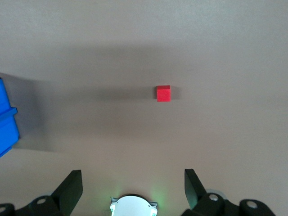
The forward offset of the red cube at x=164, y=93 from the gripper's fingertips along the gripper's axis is 30.6 cm.
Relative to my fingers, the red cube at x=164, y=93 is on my right.
